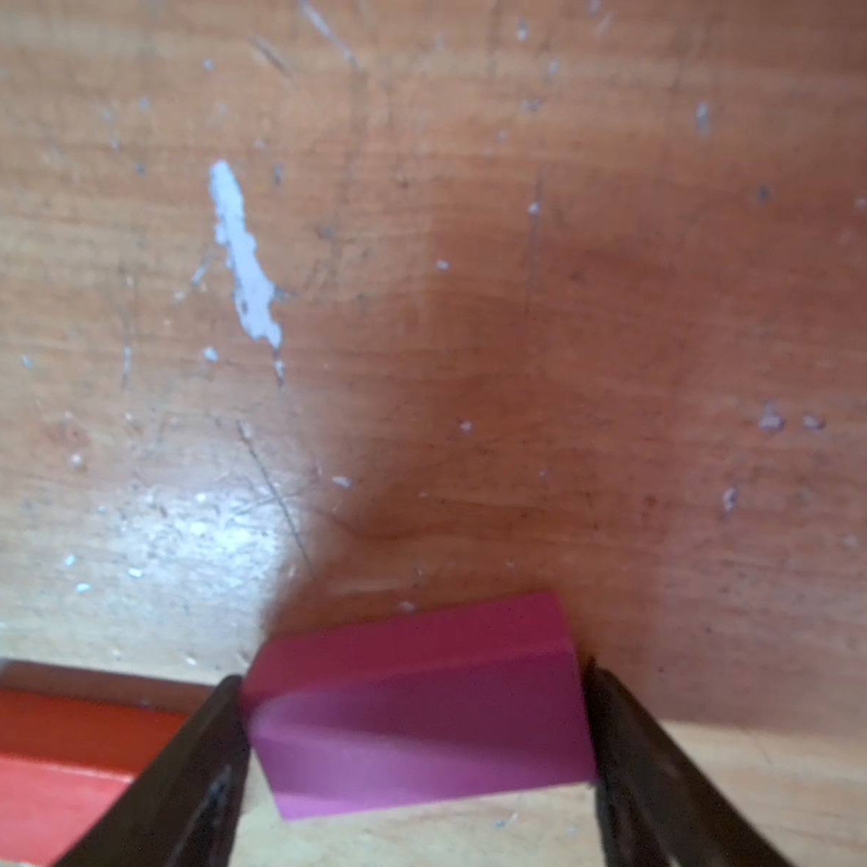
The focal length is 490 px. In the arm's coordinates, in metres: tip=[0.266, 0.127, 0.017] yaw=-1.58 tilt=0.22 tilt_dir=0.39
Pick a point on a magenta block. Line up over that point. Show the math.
Magenta block: pixel (414, 721)
Spot straight below the gripper: (422, 701)
Offset right in the image ~ -0.001 m
Offset up in the image ~ 0.005 m (measured in the arm's xy plane; from this camera angle, the point appears below the landing spot)
Image right, in the arm's axes = (cos(yaw), sin(yaw)) = (cos(-1.58), sin(-1.58)) = (-0.009, -1.000)
Image up, in the arm's axes = (-sin(yaw), cos(yaw)) = (1.000, -0.009)
Move = offset right * image right + offset up * image up = -0.001 * (-0.009, -1.000) + 0.005 * (1.000, -0.009) = (0.005, 0.001) m
Goal = tip + move = (0.266, 0.127) + (0.005, 0.001) = (0.271, 0.128) m
Distance to move = sqrt(0.005**2 + 0.001**2) = 0.005 m
Lined up to begin with (within 0.02 m)? 0.005 < 0.02, so yes
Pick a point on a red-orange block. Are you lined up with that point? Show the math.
Red-orange block: pixel (40, 766)
Spot straight below the gripper: (422, 701)
Offset right in the image ~ -0.074 m
Offset up in the image ~ -0.012 m
Image right, in the arm's axes = (cos(yaw), sin(yaw)) = (cos(-1.58), sin(-1.58)) = (-0.009, -1.000)
Image up, in the arm's axes = (-sin(yaw), cos(yaw)) = (1.000, -0.009)
Move = offset right * image right + offset up * image up = -0.074 * (-0.009, -1.000) + (-0.012) * (1.000, -0.009) = (-0.011, 0.074) m
Goal = tip + move = (0.266, 0.127) + (-0.011, 0.074) = (0.255, 0.201) m
Distance to move = sqrt((-0.011)**2 + 0.074**2) = 0.075 m
Lined up (within 0.02 m)? 0.075 >= 0.02, so no
